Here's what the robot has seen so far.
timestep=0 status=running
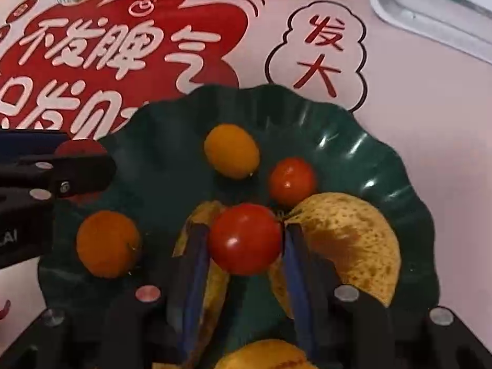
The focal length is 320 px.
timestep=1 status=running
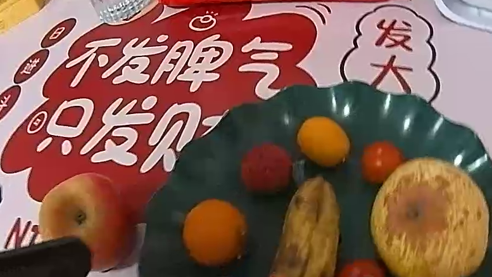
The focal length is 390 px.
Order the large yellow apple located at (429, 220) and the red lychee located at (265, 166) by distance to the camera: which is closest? large yellow apple
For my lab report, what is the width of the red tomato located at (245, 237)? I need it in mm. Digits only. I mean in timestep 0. 27
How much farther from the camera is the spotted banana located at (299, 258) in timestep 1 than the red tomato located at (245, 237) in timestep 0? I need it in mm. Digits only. 95
